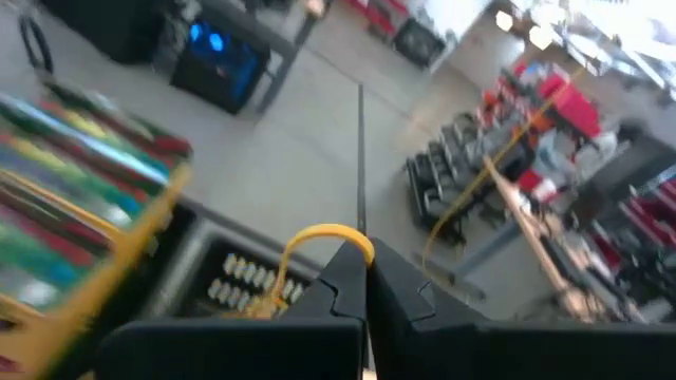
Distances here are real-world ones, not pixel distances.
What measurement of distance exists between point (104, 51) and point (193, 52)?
0.490 m

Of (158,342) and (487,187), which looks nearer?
(158,342)

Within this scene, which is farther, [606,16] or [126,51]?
[606,16]

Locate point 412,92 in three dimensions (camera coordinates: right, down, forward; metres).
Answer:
(1.132, -1.471, 5.044)

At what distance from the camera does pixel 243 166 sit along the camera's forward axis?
197.5 centimetres

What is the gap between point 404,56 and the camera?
17.206 ft

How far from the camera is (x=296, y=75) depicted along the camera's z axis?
3.455m

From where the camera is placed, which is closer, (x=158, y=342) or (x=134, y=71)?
(x=158, y=342)

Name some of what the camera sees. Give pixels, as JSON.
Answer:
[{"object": "yellow rubber band", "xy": [330, 229]}]

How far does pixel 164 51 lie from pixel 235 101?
0.574 metres

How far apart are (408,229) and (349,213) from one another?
544 mm

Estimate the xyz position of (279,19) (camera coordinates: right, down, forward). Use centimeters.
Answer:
(-39.8, -121.4, 239.3)

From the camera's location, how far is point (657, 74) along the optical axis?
3788mm

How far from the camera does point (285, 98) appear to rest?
293.5cm

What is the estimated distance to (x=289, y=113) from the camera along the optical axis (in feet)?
9.174

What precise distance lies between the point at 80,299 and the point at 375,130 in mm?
3641

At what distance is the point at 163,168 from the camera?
157 mm

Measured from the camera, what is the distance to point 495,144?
2.281 metres
